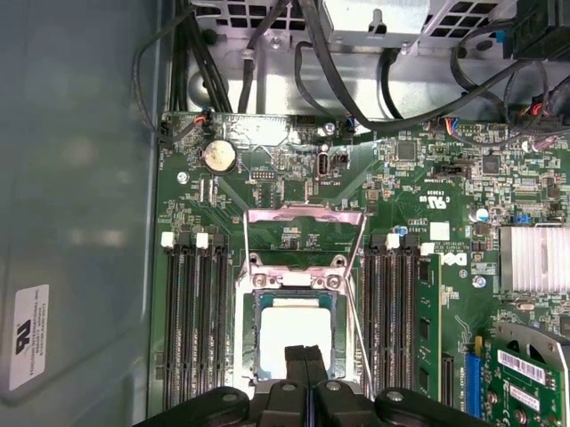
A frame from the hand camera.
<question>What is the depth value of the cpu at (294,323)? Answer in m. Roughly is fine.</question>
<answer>Maybe 0.22 meters.</answer>
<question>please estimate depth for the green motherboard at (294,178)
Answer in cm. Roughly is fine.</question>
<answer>Maybe 23 centimeters.</answer>
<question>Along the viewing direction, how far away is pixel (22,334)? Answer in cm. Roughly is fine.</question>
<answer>Roughly 11 centimeters.</answer>
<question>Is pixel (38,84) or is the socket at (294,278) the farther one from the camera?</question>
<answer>I think the socket at (294,278).</answer>
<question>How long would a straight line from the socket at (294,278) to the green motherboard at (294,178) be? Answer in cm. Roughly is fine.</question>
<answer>My estimate is 6 centimeters.</answer>
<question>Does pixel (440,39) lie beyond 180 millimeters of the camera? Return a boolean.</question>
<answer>True</answer>
